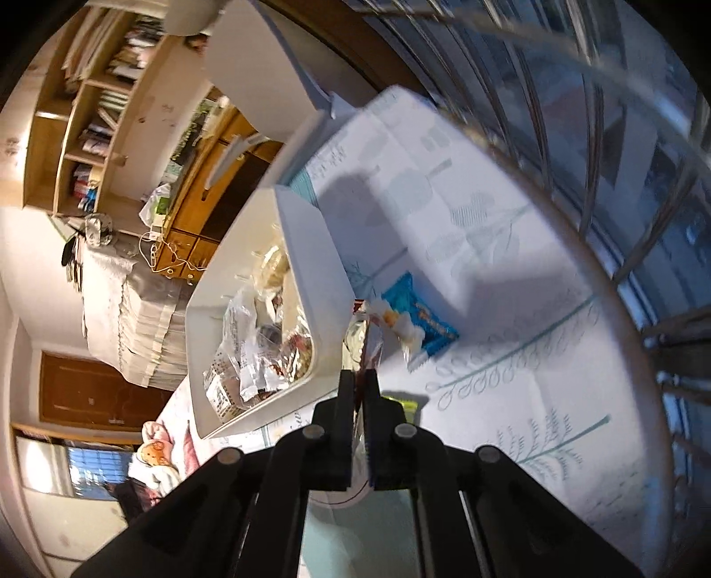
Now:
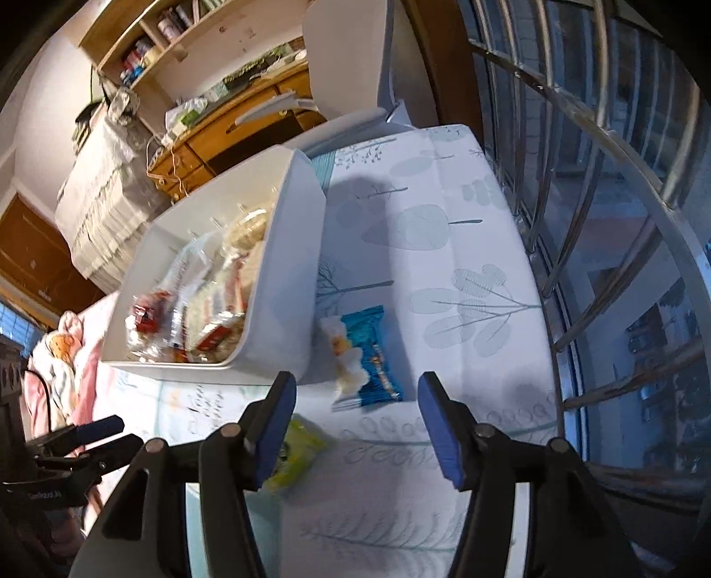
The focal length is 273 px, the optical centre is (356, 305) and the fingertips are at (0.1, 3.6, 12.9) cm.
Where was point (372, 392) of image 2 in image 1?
[432, 341]
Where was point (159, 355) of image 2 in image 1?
[249, 406]
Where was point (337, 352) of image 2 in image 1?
[390, 325]
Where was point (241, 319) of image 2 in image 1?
[303, 338]
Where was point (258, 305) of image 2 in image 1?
[312, 320]
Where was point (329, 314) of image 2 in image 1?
[371, 299]
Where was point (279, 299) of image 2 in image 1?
[326, 308]
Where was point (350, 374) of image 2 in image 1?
[409, 336]
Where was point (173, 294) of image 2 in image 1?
[237, 353]
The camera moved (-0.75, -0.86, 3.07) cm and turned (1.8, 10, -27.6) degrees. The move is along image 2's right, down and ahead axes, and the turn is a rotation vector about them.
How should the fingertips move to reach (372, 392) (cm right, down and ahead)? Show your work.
Same point in image 1: (432, 341)
Lens distortion: small
Corrected for the turn = (432, 341) rotated by (-1.8, -10, 27.6) degrees = (358, 368)
Parallax in y = 368 - 392 = -24 px
Pixels from centre = 368 - 305 = 63 px
Depth = (focal length * move down - pixels from centre * move ahead) / parallax = (273 * (-0.86) - 63 * 3.07) / (-24) = (-234.78 - 193.41) / (-24) = -428.19 / (-24) = 17.8 cm
Right of the camera ≈ 1.1 cm
Down from the camera ≈ 5.9 cm
Offset = (right, down, depth) - fingertips = (1.1, 5.9, 17.8) - (0.1, 3.6, 12.9) = (1.0, 2.3, 4.9) cm
If I closed now, would that point be between the fingertips? no
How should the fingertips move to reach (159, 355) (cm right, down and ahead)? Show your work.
Same point in image 1: (249, 406)
Lens distortion: too large to triangulate
Estimated depth ≈ 22.1 cm
Right of the camera ≈ -20.0 cm
Down from the camera ≈ 5.1 cm
Offset = (right, down, depth) - fingertips = (-20.0, 5.1, 22.1) - (0.1, 3.6, 12.9) = (-20.1, 1.5, 9.2) cm
If I closed now, would that point be between the fingertips? no
